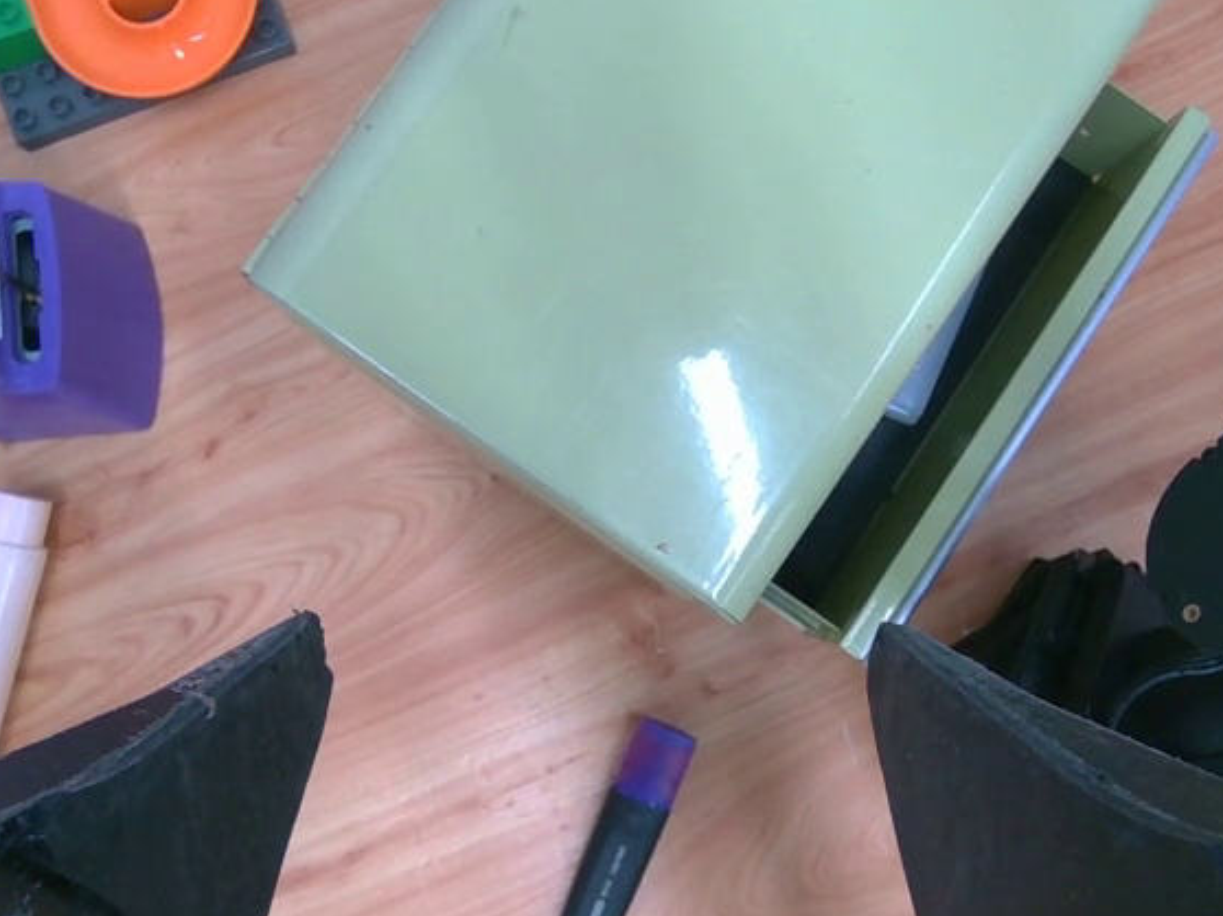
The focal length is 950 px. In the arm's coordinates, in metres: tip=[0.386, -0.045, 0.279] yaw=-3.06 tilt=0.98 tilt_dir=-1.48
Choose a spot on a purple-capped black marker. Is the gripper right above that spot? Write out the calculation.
Purple-capped black marker: pixel (643, 794)
Where the gripper would land: (604, 620)
Offset right in the image ≈ 0.017 m
Offset up in the image ≈ -0.071 m
Image right, in the arm's axes = (cos(yaw), sin(yaw)) = (cos(-3.06), sin(-3.06)) = (-0.997, -0.082)
Image up, in the arm's axes = (-sin(yaw), cos(yaw)) = (0.082, -0.997)
Move = offset right · image right + offset up · image up = 0.017 · (-0.997, -0.082) + (-0.071) · (0.082, -0.997) = (-0.023, 0.069) m
Goal = tip + move = (0.386, -0.045) + (-0.023, 0.069) = (0.363, 0.024) m
Distance to move = √((-0.023)² + 0.069²) = 0.073 m
Lined up (within 0.02 m)? 0.073 ≥ 0.02, so no
